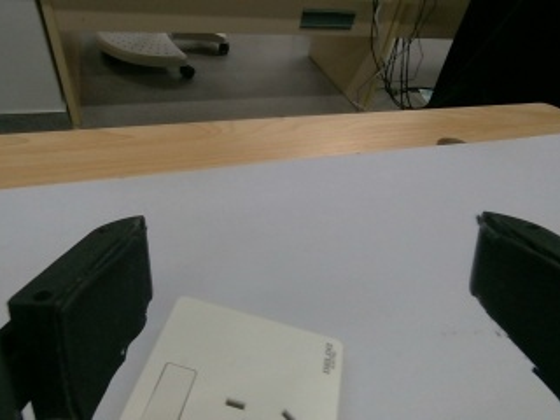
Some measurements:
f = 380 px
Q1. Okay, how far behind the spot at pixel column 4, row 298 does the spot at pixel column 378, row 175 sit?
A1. Something like 0.129 meters.

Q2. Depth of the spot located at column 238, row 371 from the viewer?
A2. Maybe 0.165 meters.

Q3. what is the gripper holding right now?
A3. nothing

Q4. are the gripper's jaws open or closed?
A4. open

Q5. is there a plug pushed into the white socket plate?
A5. no

